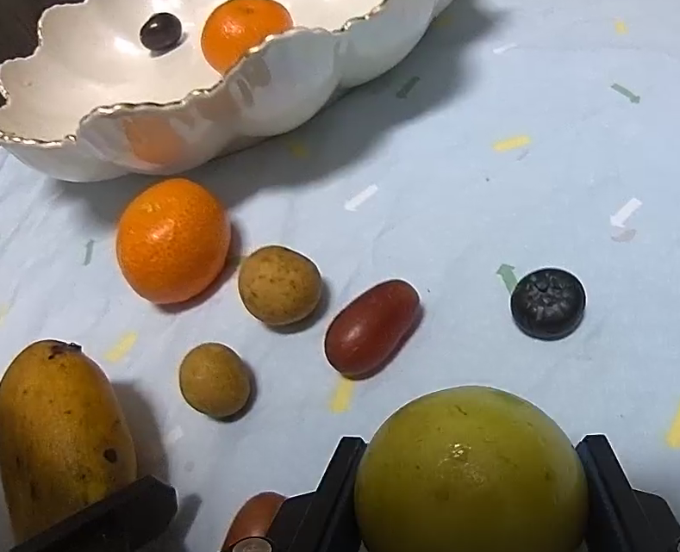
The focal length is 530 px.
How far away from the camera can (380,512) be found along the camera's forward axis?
8.8 cm

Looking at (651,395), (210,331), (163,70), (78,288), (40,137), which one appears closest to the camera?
(651,395)

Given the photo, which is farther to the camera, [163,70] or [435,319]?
[163,70]

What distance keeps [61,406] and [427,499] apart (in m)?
0.107

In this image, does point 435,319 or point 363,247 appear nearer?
point 435,319

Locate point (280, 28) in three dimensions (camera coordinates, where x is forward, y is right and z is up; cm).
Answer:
(24.0, -3.4, 12.0)

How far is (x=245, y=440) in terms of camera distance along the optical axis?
0.154 meters

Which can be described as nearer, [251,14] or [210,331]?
[210,331]

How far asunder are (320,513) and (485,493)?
0.030m

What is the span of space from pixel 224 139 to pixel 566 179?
130 mm

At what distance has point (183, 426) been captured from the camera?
0.164 m

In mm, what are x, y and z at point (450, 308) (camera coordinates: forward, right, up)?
(159, 34, -10)

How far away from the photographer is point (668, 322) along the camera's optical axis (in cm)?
13.1

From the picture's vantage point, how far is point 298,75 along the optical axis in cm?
17.3

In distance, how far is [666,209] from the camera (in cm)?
15.4

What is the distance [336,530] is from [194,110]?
14.3 centimetres

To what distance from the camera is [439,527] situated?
0.080 meters

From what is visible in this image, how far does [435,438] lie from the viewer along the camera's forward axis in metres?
0.088

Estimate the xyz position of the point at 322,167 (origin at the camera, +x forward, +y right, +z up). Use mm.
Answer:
(217, -8, 45)

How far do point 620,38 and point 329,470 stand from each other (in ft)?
0.788

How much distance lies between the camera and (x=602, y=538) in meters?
0.077

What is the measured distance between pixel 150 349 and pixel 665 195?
0.194 metres

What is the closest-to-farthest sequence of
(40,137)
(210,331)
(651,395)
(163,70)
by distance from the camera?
1. (651,395)
2. (210,331)
3. (40,137)
4. (163,70)
